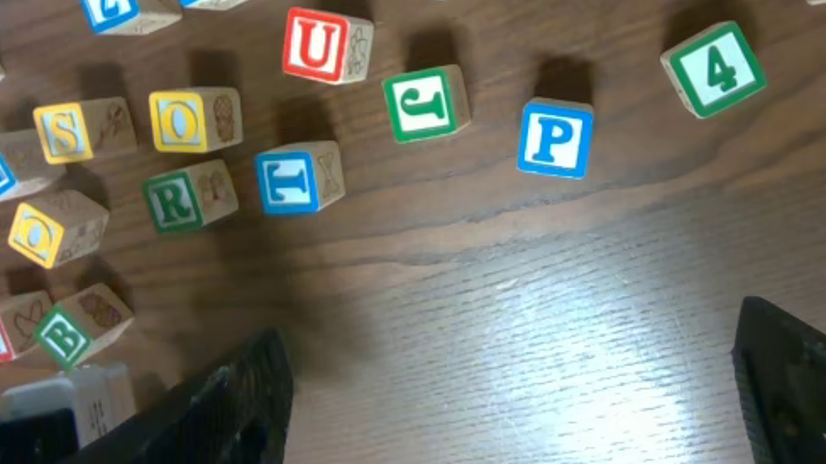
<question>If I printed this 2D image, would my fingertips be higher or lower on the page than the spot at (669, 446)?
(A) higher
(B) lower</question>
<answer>A</answer>
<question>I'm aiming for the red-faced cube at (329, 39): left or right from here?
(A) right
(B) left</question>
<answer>B</answer>
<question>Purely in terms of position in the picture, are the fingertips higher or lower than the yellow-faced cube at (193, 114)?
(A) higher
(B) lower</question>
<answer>B</answer>
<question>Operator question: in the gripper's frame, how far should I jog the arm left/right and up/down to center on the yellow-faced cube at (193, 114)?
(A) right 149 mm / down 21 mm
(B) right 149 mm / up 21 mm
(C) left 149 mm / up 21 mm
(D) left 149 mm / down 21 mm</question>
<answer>D</answer>
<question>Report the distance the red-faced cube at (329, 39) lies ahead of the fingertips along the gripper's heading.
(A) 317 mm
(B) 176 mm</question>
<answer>B</answer>
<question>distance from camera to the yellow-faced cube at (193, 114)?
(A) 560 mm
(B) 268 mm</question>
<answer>B</answer>
